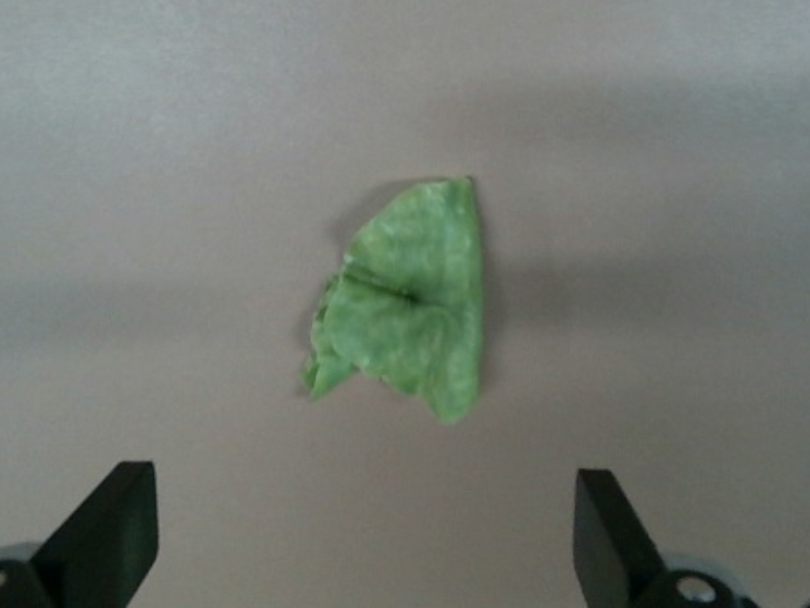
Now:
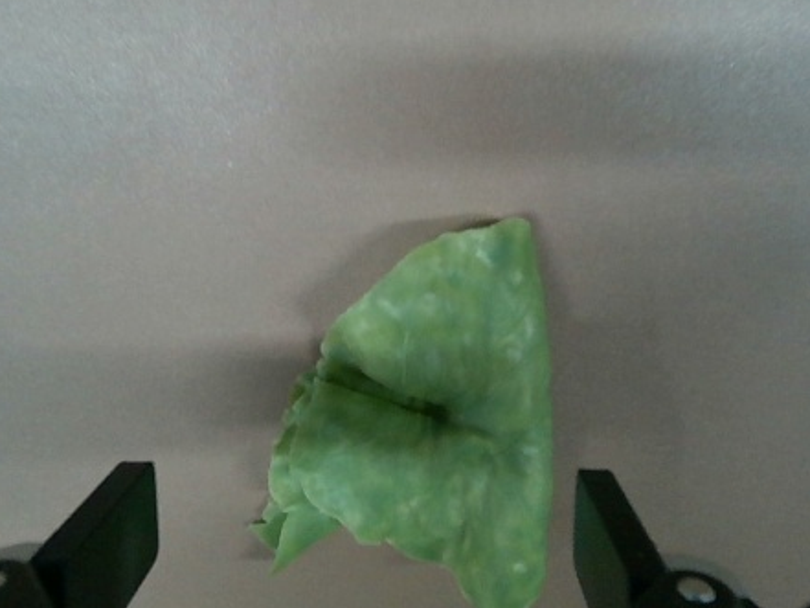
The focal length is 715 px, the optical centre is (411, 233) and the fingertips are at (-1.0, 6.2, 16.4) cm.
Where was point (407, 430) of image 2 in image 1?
[396, 305]
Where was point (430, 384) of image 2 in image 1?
[409, 276]
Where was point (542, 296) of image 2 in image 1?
[477, 223]
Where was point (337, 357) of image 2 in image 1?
[354, 260]
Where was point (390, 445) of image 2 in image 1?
[385, 315]
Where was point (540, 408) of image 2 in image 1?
[474, 290]
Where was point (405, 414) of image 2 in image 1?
[394, 296]
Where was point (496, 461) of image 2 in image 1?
[448, 321]
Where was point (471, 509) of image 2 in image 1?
[433, 354]
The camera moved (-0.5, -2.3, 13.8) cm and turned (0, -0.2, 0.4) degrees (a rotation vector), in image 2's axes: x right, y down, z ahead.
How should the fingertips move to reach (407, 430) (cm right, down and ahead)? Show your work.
In image 1: (396, 305)
Lens distortion: small
With the camera's turn undone = (396, 305) rotated by (0, 0.2, -0.4) degrees = (399, 305)
Parallax in y = 305 - 430 = -125 px
Pixels from centre = 305 - 233 = 72 px
Depth = (focal length * move down - pixels from centre * move ahead) / parallax = (715 * (-2.3) - 72 * 13.8) / (-125) = (-1644.5 - 993.6) / (-125) = -2638.1 / (-125) = 21.1 cm
Right of the camera = (x - centre x) * depth / focal length = (407 - 411) * 21.1 / 715 = -0.1 cm
Down from the camera = (y - centre y) * depth / focal length = (430 - 233) * 21.1 / 715 = 5.8 cm
Offset = (right, down, depth) - fingertips = (-0.1, 5.8, 21.1) - (-1.0, 6.2, 16.4) = (0.9, -0.4, 4.7) cm
Is that point where the fingertips would close? no
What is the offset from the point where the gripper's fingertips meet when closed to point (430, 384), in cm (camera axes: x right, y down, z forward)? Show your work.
In image 1: (409, 276)
Lens distortion: small
With the camera's turn undone = (409, 276) rotated by (0, 0.2, -0.4) degrees = (412, 276)
Parallax in y = 276 - 384 = -108 px
Pixels from centre = 276 - 233 = 43 px
Depth = (focal length * move down - pixels from centre * move ahead) / parallax = (715 * (-2.3) - 43 * 13.8) / (-108) = (-1644.5 - 593.4) / (-108) = -2237.9 / (-108) = 20.7 cm
Right of the camera = (x - centre x) * depth / focal length = (430 - 411) * 20.7 / 715 = 0.6 cm
Down from the camera = (y - centre y) * depth / focal length = (384 - 233) * 20.7 / 715 = 4.4 cm
Offset = (right, down, depth) - fingertips = (0.6, 4.4, 20.7) - (-1.0, 6.2, 16.4) = (1.6, -1.8, 4.3) cm
Is that point where the fingertips would close? no
